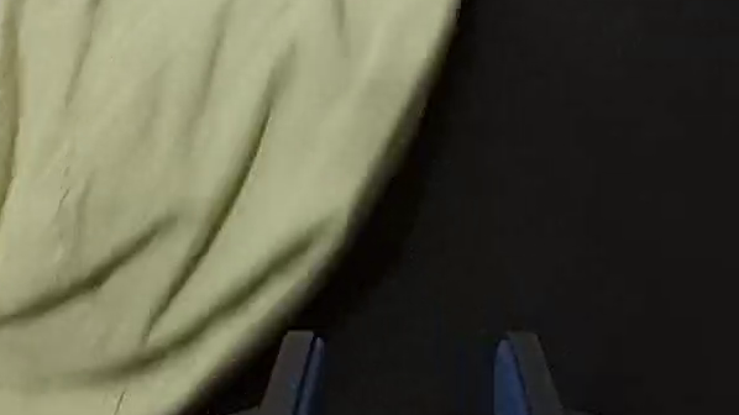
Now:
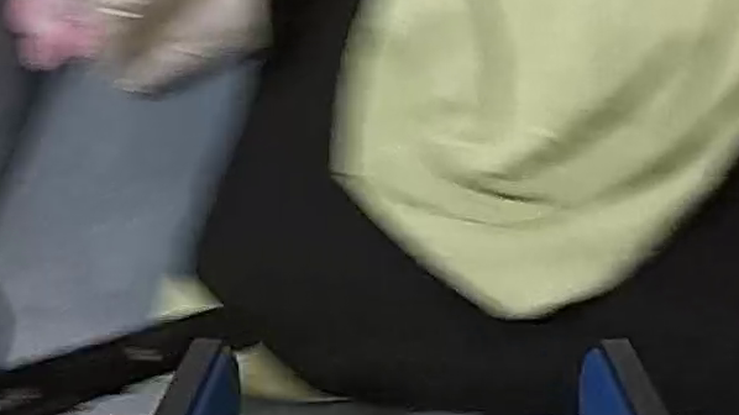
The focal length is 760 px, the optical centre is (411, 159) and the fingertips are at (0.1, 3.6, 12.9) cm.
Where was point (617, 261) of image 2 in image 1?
out of view
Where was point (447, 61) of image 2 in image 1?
out of view
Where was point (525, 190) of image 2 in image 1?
[7, 350]
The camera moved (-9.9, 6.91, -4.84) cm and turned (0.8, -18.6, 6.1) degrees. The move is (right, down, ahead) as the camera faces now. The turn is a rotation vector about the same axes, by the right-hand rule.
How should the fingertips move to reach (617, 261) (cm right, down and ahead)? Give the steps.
Same point in image 1: out of view, so can't triangulate
Estimated depth ≈ 28.4 cm
Right of the camera ≈ 7.9 cm
Down from the camera ≈ 3.9 cm
Offset = (right, down, depth) − fingertips = (7.9, 3.9, 28.4) − (0.1, 3.6, 12.9) = (7.8, 0.3, 15.5) cm
Would closing now pinch that exact spot? no
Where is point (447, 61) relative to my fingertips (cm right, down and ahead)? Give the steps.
Same point in image 1: out of view, so can't triangulate
Estimated depth ≈ 37.5 cm
Right of the camera = (x − centre x) × depth / focal length = (447 − 411) × 37.5 / 760 = 1.8 cm
Down from the camera = (y − centre y) × depth / focal length = (61 − 159) × 37.5 / 760 = -4.8 cm
Offset = (right, down, depth) − fingertips = (1.8, -4.8, 37.5) − (0.1, 3.6, 12.9) = (1.7, -8.4, 24.6) cm
Would closing now pinch that exact spot? no
